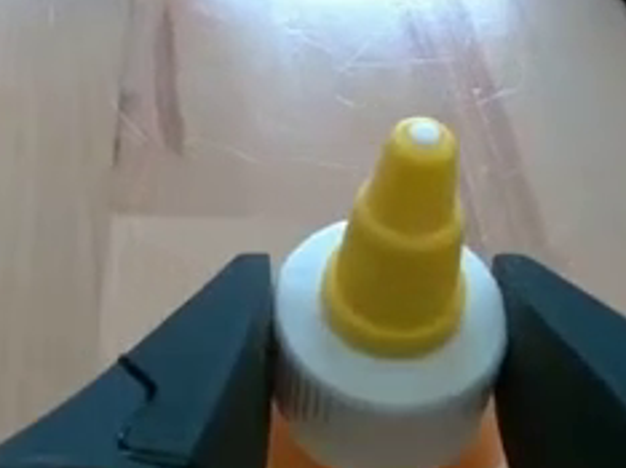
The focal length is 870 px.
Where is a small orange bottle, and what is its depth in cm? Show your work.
Position in the image: (381, 463)
Endpoints: (280, 361), (491, 379)
Size in the image = sqrt((491 - 280)**2 + (379 - 361)**2) = 212 px
True size ~ 2.2 cm
Distance from the camera = focal length * true size / size in the image = 870 * 2.2 / 212 = 9.0 cm
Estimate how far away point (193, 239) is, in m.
0.223
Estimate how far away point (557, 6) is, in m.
0.328
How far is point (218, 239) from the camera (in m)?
0.224
